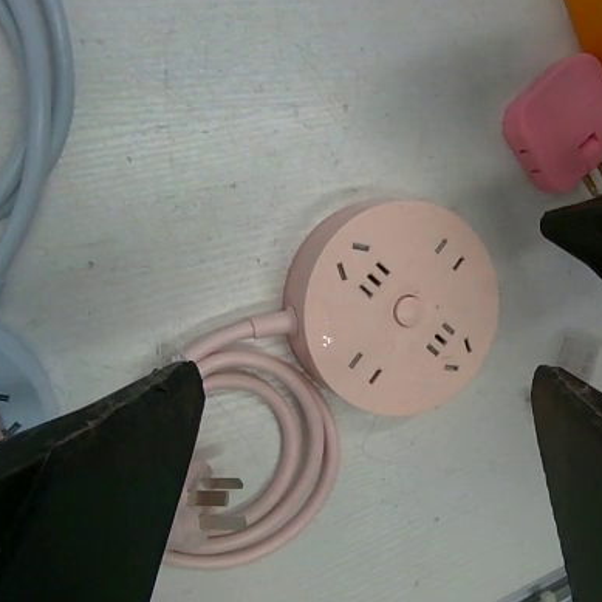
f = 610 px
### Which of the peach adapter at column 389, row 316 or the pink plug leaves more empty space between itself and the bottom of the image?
the pink plug

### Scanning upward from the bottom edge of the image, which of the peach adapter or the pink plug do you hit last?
the pink plug

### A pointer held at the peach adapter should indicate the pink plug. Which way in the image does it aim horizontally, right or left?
right

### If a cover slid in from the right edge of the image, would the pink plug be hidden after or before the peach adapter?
before

